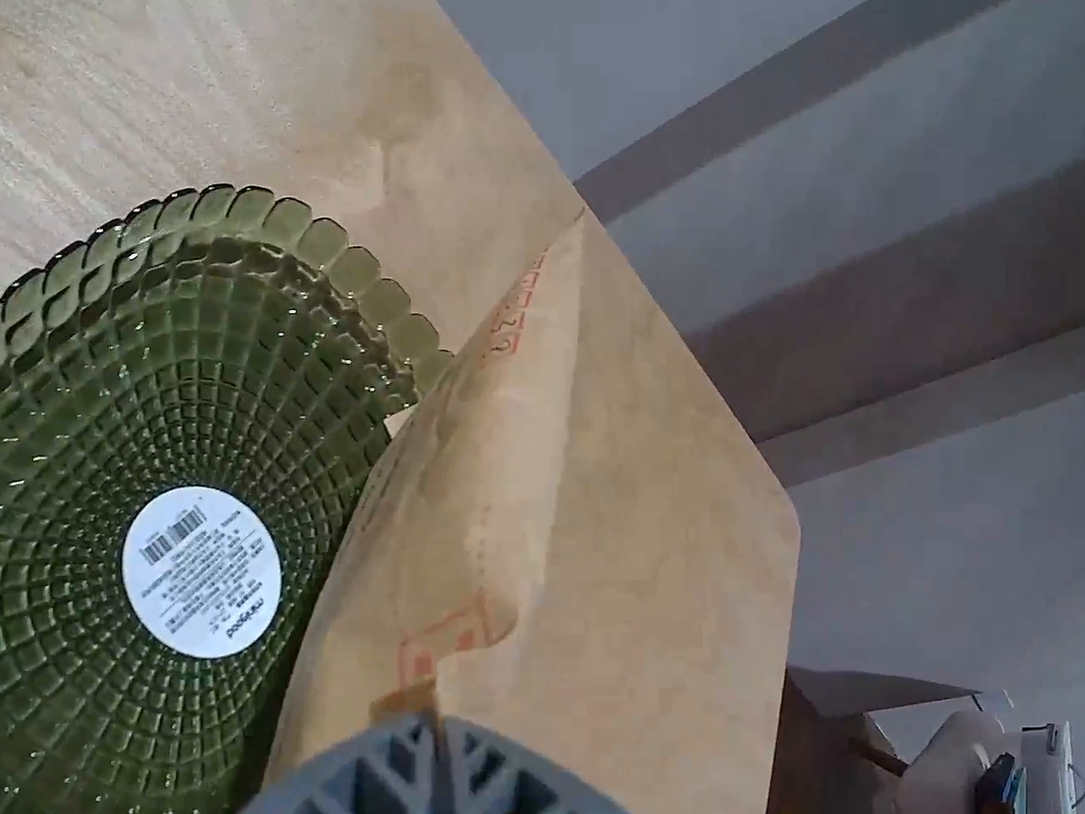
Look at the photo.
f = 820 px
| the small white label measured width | 41 mm |
